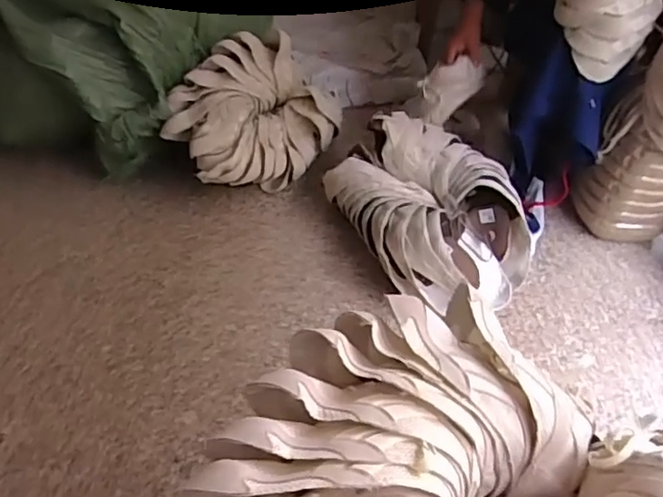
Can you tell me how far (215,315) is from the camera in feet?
3.581

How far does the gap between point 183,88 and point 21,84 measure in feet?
1.095

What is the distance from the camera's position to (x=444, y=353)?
582 millimetres

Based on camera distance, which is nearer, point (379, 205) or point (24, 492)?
point (24, 492)

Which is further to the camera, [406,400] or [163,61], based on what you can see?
[163,61]

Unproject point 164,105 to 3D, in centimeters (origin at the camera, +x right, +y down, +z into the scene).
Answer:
(-35.0, -29.9, 124.4)

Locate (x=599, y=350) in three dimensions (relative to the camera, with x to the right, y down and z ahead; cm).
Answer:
(48.2, 18.4, 109.0)

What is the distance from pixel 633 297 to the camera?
46.76 inches

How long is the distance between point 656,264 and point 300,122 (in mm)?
811

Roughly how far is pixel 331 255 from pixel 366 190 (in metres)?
0.149

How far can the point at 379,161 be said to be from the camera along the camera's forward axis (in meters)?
1.240

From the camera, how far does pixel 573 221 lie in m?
1.348

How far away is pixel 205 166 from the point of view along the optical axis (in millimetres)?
1203

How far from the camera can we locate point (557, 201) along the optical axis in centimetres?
134.5

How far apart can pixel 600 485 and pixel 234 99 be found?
1.015 m

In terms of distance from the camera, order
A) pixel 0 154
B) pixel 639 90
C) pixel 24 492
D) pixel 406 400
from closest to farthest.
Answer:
pixel 406 400
pixel 24 492
pixel 639 90
pixel 0 154

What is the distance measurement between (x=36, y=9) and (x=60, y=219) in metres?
0.419

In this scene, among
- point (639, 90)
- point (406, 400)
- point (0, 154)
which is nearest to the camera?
point (406, 400)

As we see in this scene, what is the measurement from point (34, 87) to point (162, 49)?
0.932ft

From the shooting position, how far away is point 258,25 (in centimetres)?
144.1

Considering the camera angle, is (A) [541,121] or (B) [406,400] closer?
(B) [406,400]

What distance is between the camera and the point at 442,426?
51.4 cm

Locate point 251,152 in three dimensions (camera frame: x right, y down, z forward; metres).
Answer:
(-0.165, -0.197, 1.229)
